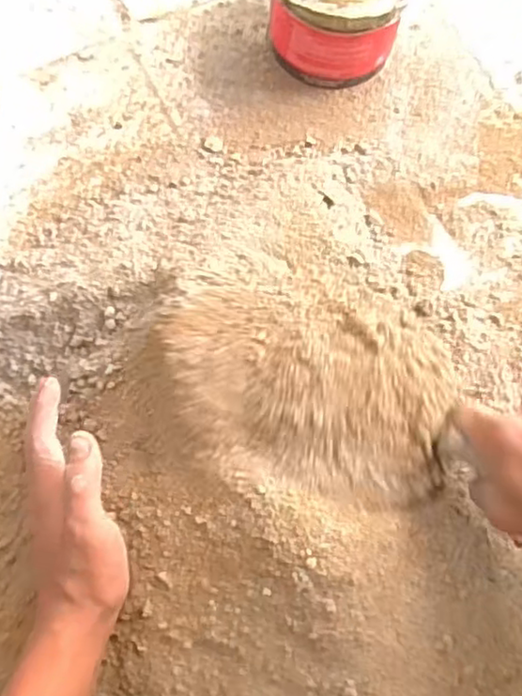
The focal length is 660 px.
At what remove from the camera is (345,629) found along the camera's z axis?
409mm

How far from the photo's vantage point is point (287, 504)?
0.417m

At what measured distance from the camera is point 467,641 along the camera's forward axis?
1.503 feet

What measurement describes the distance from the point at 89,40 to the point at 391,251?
0.365 metres

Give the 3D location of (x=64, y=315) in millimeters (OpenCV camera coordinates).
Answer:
(-159, -27, 525)

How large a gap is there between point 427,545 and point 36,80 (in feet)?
1.789

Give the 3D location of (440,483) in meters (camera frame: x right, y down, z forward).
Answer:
(0.129, 0.097, 0.481)

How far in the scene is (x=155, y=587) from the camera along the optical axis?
44.7 centimetres

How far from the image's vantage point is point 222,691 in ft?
1.422

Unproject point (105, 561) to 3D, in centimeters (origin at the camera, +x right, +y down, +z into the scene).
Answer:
(-9.7, 13.3, 40.7)

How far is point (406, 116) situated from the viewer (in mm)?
648

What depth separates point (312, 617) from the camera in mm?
409

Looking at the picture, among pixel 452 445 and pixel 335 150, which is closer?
pixel 452 445

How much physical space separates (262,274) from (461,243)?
0.221 m

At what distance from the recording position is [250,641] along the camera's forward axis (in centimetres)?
42.5

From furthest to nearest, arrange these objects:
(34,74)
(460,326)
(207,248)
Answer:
1. (34,74)
2. (460,326)
3. (207,248)

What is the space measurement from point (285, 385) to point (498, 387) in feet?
0.714

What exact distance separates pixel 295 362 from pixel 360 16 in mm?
323

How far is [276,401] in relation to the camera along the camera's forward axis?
0.430 meters

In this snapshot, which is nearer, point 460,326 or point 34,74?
point 460,326

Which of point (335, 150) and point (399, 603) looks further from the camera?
point (335, 150)

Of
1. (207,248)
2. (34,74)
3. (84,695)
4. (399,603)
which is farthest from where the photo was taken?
(34,74)

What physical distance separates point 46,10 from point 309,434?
0.511 m
